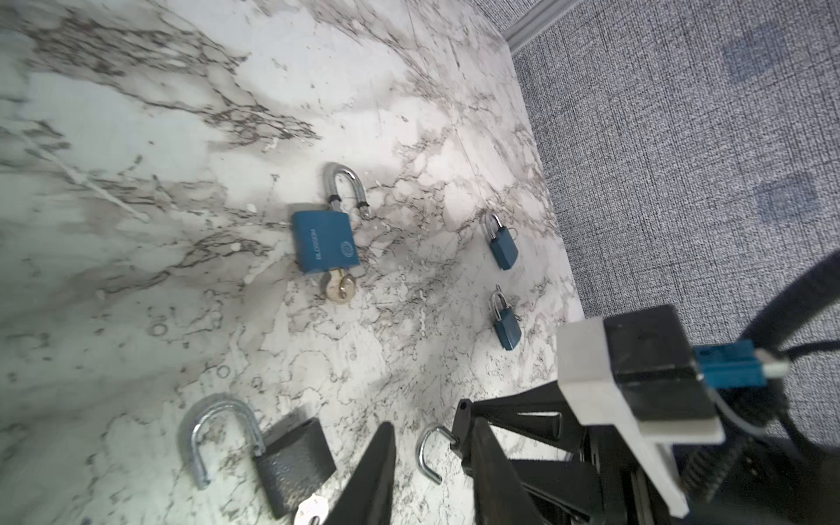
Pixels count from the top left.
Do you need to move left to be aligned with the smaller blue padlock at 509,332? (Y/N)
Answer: N
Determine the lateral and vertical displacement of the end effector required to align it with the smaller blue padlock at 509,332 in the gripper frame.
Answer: 90 millimetres right, then 122 millimetres down
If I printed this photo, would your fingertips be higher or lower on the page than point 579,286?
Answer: lower
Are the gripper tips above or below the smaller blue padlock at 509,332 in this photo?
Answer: below
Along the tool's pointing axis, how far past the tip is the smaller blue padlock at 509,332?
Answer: 206 millimetres
